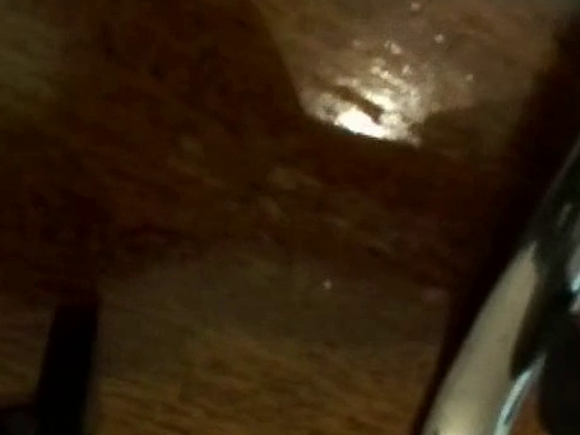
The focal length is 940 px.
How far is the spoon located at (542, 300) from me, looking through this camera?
approx. 17.0cm
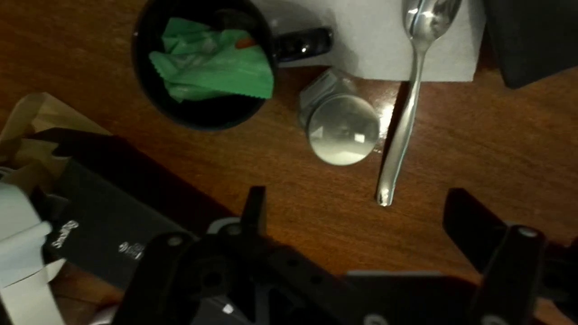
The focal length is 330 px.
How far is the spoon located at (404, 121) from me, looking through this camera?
approx. 29.1cm
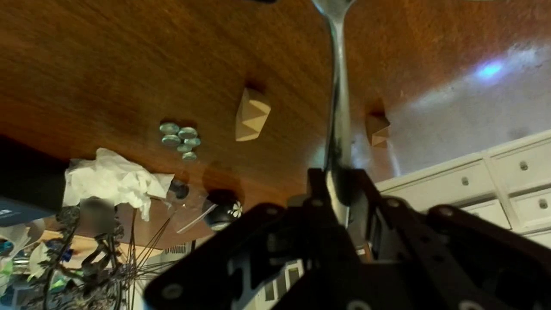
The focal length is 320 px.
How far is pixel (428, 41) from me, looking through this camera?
approx. 27.0cm
